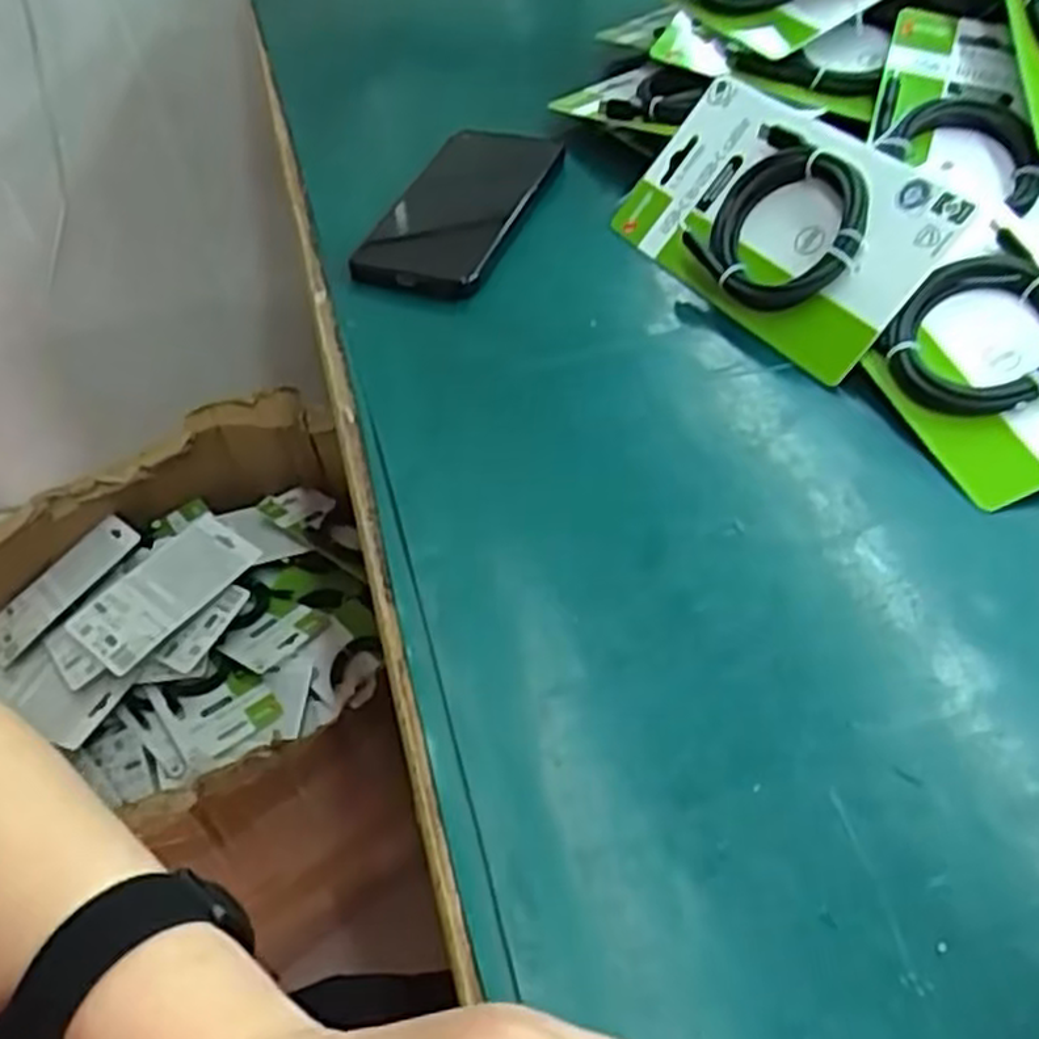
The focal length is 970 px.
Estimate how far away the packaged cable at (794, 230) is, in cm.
48.8
